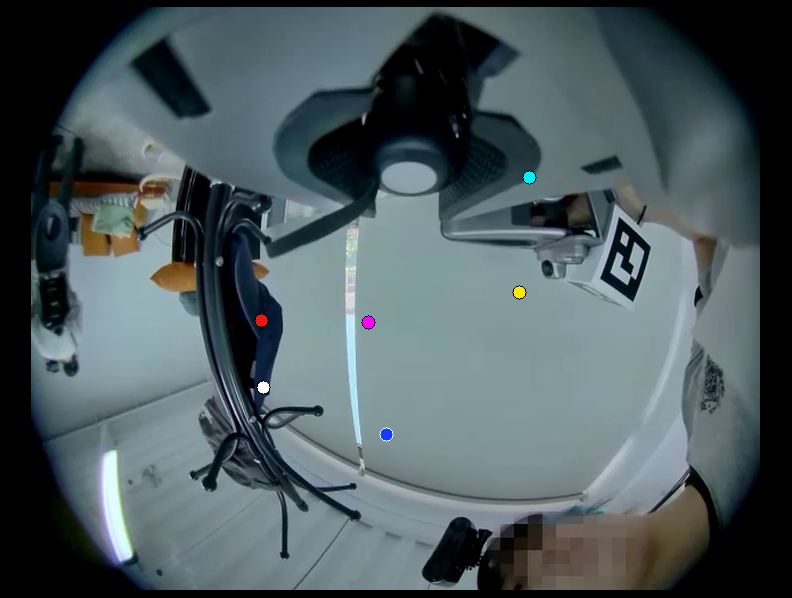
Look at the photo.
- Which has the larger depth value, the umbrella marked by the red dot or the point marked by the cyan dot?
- It would be the umbrella marked by the red dot.
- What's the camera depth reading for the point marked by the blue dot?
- That's 87.1 cm.
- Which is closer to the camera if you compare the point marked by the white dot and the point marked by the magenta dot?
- The nearer one is the point marked by the white dot.
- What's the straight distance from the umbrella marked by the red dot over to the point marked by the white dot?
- About 11.7 cm, straight-line.
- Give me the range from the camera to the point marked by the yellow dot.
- The depth is 57.1 cm.
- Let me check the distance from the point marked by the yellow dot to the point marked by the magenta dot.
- Best guess: 65.7 cm.
